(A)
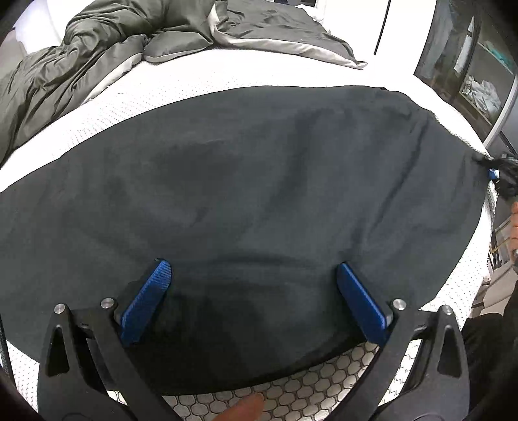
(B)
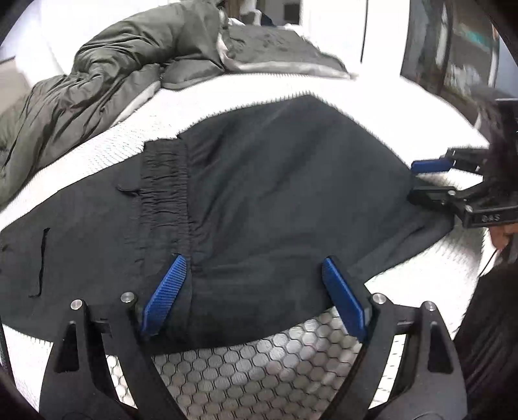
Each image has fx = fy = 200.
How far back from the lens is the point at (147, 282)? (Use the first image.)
About 3.3 in from the camera.
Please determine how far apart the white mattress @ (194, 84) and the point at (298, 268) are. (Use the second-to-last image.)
Looks like 14.5 in.
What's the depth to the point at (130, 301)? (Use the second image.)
Roughly 2.8 in from the viewpoint.
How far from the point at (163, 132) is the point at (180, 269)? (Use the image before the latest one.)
Looks like 6.0 in.
